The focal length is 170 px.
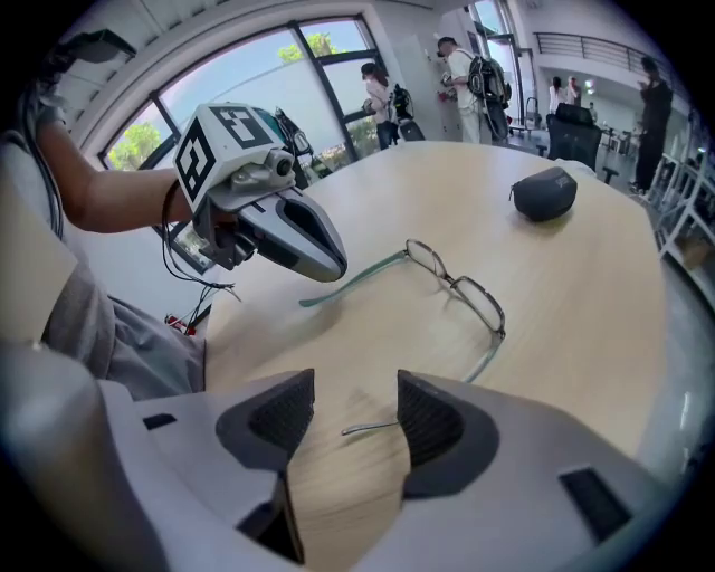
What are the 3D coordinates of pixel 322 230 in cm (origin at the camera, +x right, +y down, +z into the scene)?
(-3.4, -5.8, 16.2)

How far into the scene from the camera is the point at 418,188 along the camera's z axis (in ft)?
0.980

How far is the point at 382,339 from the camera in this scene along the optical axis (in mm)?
146

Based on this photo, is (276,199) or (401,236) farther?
(401,236)

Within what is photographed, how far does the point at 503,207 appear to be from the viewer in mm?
187

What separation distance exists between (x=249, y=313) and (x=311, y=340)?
0.149m

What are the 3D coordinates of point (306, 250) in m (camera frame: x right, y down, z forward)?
(-0.044, -0.033, 0.143)

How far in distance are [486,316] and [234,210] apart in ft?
0.761

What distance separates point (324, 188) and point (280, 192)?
1.519 ft

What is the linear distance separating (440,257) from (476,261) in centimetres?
3.9

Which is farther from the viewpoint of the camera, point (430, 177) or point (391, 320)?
point (430, 177)

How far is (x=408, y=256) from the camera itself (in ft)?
0.643

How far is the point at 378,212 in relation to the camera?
288 millimetres

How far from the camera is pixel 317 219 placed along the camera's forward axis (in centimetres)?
16.4

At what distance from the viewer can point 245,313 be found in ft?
0.844

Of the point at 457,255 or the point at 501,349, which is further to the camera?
the point at 457,255

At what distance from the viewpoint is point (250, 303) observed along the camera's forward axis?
0.268 meters

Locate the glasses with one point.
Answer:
(458, 285)
